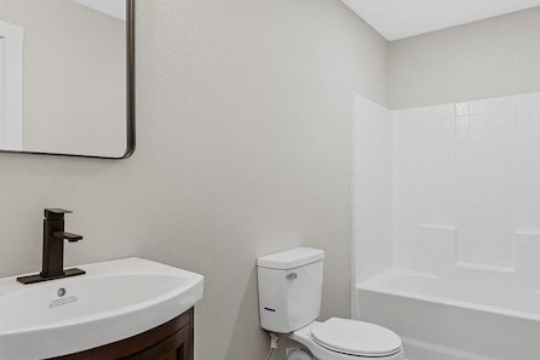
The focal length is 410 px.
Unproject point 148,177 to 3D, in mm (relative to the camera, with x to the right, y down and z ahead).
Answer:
(-471, -9, 1582)

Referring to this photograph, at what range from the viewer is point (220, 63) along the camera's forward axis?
1919 millimetres

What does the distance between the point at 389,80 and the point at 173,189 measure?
8.72ft

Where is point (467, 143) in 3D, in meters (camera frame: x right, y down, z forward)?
(1.56, -0.29, 3.29)

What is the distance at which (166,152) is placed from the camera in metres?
1.65

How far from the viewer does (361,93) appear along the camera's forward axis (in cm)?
321

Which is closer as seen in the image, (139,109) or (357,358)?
(139,109)

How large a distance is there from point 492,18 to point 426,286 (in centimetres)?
215

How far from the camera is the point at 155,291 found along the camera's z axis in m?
1.29

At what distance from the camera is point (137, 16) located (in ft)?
5.02

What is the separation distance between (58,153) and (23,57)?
30cm

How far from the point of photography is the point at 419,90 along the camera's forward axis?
355cm

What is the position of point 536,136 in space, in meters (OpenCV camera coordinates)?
(1.93, -0.32, 3.02)

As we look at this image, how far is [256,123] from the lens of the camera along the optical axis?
214cm

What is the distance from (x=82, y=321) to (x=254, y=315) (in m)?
1.35

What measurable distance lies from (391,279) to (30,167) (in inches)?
108

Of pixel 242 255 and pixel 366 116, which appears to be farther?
pixel 366 116

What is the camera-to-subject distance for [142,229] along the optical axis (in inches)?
61.4

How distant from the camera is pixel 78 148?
135 centimetres

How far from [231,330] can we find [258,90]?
3.96 ft

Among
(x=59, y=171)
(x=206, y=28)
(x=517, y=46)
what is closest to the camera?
(x=59, y=171)

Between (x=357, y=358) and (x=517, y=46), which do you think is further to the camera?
(x=517, y=46)

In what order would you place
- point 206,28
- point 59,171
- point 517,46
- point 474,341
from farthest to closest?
1. point 517,46
2. point 474,341
3. point 206,28
4. point 59,171
